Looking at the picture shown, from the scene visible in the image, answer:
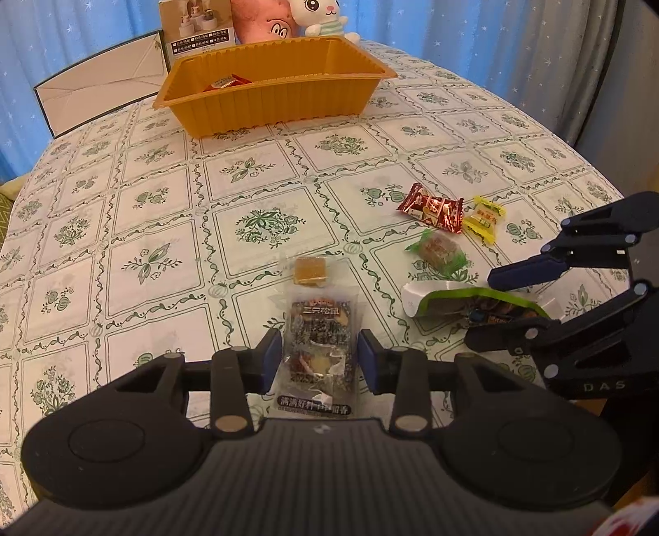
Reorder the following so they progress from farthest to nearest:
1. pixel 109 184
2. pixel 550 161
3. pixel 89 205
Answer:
pixel 550 161 > pixel 109 184 > pixel 89 205

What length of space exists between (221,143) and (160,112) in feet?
0.604

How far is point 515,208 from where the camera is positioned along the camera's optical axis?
0.249 metres

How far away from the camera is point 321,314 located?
0.512ft

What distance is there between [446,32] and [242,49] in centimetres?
71.0

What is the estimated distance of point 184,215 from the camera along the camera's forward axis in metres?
0.248

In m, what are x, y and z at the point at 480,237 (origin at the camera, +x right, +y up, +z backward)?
(0.130, 0.019, -0.228)

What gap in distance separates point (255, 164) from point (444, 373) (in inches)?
10.35

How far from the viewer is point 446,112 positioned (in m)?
0.375

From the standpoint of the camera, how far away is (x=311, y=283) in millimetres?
195

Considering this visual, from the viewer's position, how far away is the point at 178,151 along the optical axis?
1.034 ft

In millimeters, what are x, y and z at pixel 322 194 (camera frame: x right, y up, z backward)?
(1, 57, -260)

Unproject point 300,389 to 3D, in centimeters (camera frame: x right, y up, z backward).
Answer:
(-1.0, -6.2, -13.8)

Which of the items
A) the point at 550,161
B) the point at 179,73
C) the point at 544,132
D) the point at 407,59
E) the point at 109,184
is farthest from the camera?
the point at 407,59

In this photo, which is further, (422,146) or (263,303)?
(422,146)

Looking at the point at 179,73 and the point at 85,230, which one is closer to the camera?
the point at 85,230

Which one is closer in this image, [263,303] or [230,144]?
[263,303]

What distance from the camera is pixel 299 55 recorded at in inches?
16.29

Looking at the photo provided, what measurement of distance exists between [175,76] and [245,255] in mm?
291

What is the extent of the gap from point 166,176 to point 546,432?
0.343 metres

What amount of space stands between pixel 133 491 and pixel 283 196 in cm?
24.4

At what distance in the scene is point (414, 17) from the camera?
68.5 centimetres

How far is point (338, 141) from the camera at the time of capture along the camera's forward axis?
0.312 meters
